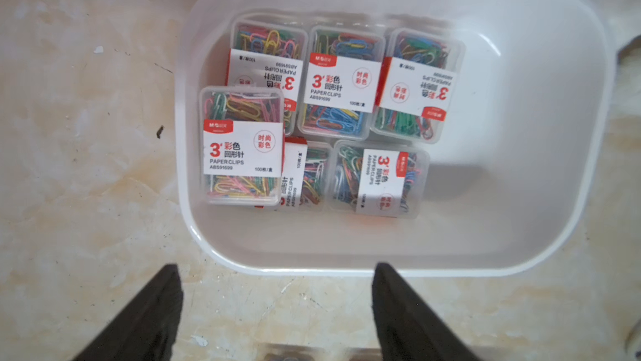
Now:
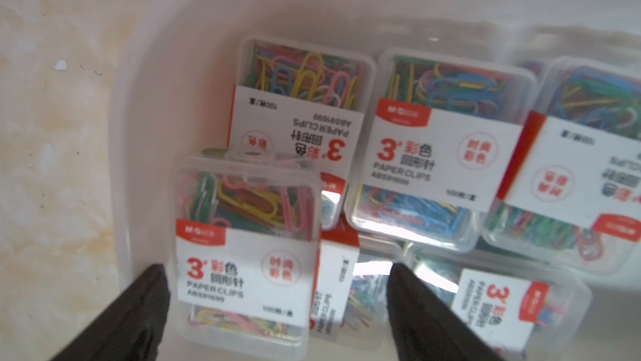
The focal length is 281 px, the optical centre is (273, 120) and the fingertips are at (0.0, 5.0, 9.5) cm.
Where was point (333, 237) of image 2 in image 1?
[292, 140]
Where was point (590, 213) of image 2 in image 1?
[419, 107]
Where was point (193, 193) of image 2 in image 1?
[212, 106]
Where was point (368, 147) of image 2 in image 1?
[306, 81]
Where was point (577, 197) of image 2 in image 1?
[412, 99]
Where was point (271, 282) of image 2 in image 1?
[259, 151]
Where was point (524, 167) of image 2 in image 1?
[385, 85]
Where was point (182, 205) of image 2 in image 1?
[206, 114]
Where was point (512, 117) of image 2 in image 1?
[378, 59]
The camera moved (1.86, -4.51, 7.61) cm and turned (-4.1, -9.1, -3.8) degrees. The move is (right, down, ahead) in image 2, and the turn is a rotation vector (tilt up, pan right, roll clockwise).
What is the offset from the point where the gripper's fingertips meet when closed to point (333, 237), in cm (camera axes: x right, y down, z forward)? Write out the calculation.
Same point in image 1: (292, 140)
Lens distortion: small
With the camera's turn undone = (292, 140) rotated by (4.1, 9.1, 3.8) degrees = (337, 123)
Shift in y = 123 - 237 = -114 px
Pixels from centre = 123 - 120 = 3 px
Depth = (focal length · move down - pixels from centre · move ahead) / shift = (281 · (-4.51) - 3 · 7.61) / (-114) = (-1267.31 - 22.83) / (-114) = -1290.14 / (-114) = 11.3 cm
Right of the camera ≈ 2.4 cm
Down from the camera ≈ 4.4 cm
Offset = (right, down, depth) - fingertips = (2.4, 4.4, 11.3) - (0.0, 5.0, 9.5) = (2.4, -0.6, 1.8) cm
Between the fingers? no
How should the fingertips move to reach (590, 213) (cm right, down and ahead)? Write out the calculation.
Same point in image 1: (419, 107)
Lens distortion: small
With the camera's turn undone = (419, 107) rotated by (4.1, 9.1, 3.8) degrees = (484, 97)
Shift in y = 97 - 213 = -116 px
Pixels from centre = 97 - 120 = -23 px
Depth = (focal length · move down - pixels from centre · move ahead) / shift = (281 · (-4.51) - (-23) · 7.61) / (-116) = (-1267.31 - (-175.03)) / (-116) = -1092.28 / (-116) = 9.4 cm
Right of the camera = (x - centre x) · depth / focal length = (590 - 273) · 9.4 / 281 = 10.6 cm
Down from the camera = (y - centre y) · depth / focal length = (213 - 120) · 9.4 / 281 = 3.1 cm
Offset = (right, down, depth) - fingertips = (10.6, 3.1, 9.4) - (0.0, 5.0, 9.5) = (10.6, -1.9, -0.1) cm
Between the fingers? no
